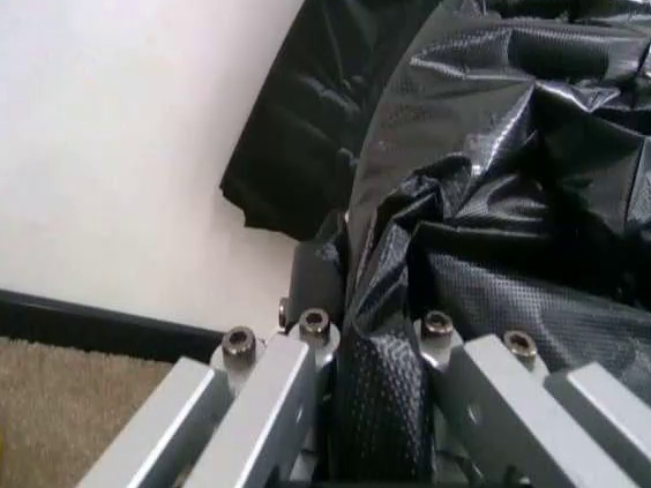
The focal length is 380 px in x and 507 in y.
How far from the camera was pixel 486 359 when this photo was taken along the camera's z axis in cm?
7.8

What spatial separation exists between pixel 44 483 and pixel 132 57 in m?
0.314

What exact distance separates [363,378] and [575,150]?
95mm

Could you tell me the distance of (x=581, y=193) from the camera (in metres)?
0.125

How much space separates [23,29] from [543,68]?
35.7cm

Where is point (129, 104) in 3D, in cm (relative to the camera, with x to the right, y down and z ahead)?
(-17.8, -9.5, 33.5)

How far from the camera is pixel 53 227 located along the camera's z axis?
0.365m

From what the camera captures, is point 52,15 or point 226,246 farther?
point 226,246

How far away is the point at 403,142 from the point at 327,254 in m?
0.037

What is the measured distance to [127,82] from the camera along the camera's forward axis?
1.067 ft

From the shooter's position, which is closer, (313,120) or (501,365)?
(501,365)

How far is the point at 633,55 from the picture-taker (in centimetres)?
12.2

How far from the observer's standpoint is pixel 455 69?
0.412 ft

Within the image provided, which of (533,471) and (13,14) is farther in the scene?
(13,14)

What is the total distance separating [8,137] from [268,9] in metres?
0.241

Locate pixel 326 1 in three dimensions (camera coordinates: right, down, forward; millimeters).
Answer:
(1, -150, 306)

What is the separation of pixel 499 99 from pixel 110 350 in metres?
0.481

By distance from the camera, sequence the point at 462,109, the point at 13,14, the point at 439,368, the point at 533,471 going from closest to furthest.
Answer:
the point at 533,471 < the point at 439,368 < the point at 462,109 < the point at 13,14

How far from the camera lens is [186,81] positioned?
0.341m

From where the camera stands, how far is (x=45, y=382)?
40.2 centimetres

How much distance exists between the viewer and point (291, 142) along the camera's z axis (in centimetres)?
35.8

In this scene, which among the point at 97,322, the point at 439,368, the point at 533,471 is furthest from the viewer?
the point at 97,322

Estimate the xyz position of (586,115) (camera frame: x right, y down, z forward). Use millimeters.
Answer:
(84, -31, 120)
